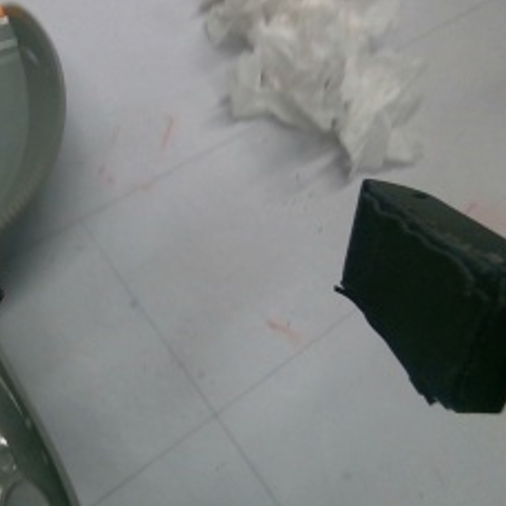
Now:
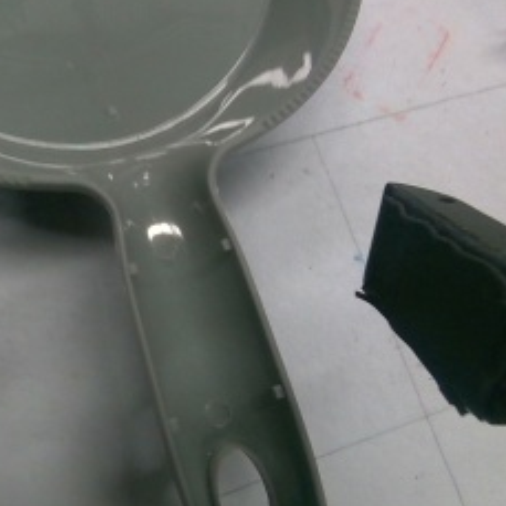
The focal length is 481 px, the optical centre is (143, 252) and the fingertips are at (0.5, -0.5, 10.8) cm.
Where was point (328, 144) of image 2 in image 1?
[94, 223]
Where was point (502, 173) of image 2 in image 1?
[235, 207]
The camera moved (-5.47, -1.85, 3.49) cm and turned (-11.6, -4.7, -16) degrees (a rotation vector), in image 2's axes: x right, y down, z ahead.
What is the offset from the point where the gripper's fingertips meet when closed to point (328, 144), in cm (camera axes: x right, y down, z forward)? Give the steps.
Match in image 1: (94, 223)
Lens distortion: small
Corrected for the turn = (94, 223) rotated by (11.6, 4.7, 16) degrees = (156, 117)
Shift in x = 156 - 328 = -172 px
Pixels from centre = 156 - 143 = 13 px
Depth = (focal length * move right - pixels from centre * move ahead) / shift = (481 * (-5.47) - 13 * 3.49) / (-172) = (-2631.07 - 45.37) / (-172) = -2676.44 / (-172) = 15.6 cm
Right of the camera = (x - centre x) * depth / focal length = (328 - 143) * 15.6 / 481 = 6.0 cm
Down from the camera = (y - centre y) * depth / focal length = (144 - 252) * 15.6 / 481 = -3.5 cm
From the fingertips = (right, down, depth) - fingertips = (6.0, -3.5, 15.6) - (0.5, -0.5, 10.8) = (5.5, -3.0, 4.8) cm
Between the fingers? no
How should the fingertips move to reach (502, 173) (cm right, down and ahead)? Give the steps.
Match in image 1: (235, 207)
Lens distortion: small
Corrected for the turn = (235, 207) rotated by (11.6, 4.7, 16) degrees = (304, 140)
Shift in x = 304 - 502 = -198 px
Pixels from centre = 304 - 143 = 161 px
Depth = (focal length * move right - pixels from centre * move ahead) / shift = (481 * (-5.47) - 161 * 3.49) / (-198) = (-2631.07 - 561.89) / (-198) = -3192.96 / (-198) = 16.1 cm
Right of the camera = (x - centre x) * depth / focal length = (502 - 143) * 16.1 / 481 = 12.0 cm
Down from the camera = (y - centre y) * depth / focal length = (173 - 252) * 16.1 / 481 = -2.6 cm
From the fingertips = (right, down, depth) - fingertips = (12.0, -2.6, 16.1) - (0.5, -0.5, 10.8) = (11.5, -2.1, 5.3) cm
Between the fingers? no
